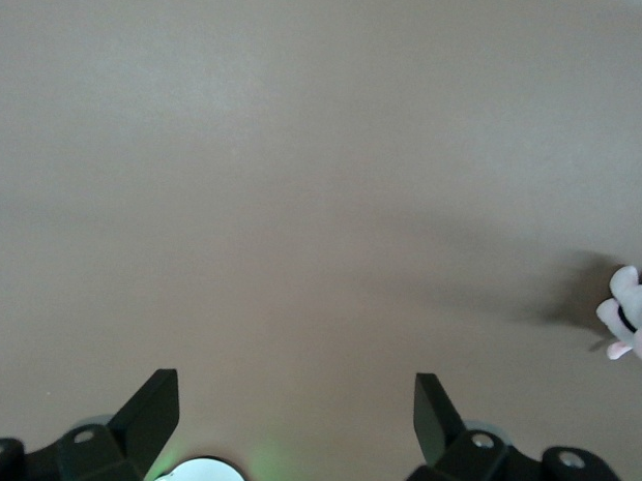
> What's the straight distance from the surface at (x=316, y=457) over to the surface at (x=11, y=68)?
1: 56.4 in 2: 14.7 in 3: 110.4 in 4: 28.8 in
4
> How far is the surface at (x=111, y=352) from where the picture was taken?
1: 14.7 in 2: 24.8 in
2
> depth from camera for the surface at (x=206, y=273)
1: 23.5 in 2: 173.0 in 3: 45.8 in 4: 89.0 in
1
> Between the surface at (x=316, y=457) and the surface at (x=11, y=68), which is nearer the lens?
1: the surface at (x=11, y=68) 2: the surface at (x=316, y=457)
1
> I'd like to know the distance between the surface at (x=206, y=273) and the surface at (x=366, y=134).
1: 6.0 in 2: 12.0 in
2
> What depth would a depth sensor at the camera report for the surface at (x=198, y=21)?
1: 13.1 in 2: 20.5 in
2
